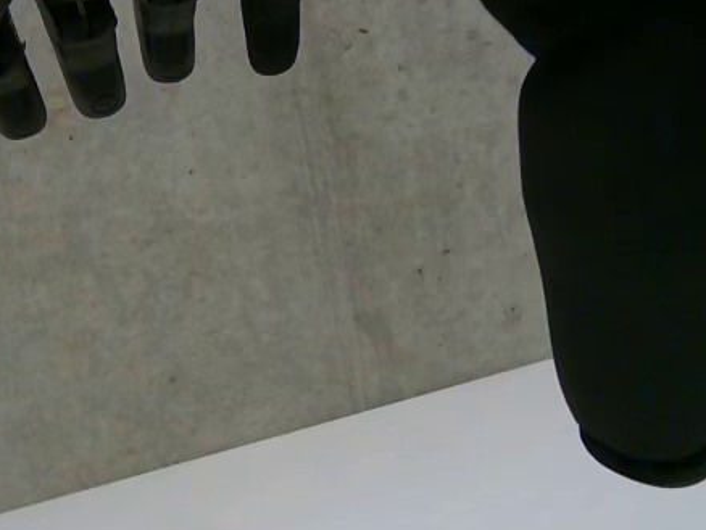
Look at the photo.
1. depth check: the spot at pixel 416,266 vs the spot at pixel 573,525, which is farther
spot at pixel 416,266
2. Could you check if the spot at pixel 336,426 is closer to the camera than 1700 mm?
Yes
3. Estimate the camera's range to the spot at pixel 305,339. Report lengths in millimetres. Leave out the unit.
727
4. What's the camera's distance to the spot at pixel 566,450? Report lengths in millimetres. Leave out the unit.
604
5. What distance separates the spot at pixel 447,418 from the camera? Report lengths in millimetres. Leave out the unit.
710
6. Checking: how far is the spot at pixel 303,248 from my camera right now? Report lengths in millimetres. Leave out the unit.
712
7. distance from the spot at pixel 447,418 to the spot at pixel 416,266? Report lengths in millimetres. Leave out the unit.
178
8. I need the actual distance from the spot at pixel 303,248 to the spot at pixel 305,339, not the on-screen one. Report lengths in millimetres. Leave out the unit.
105
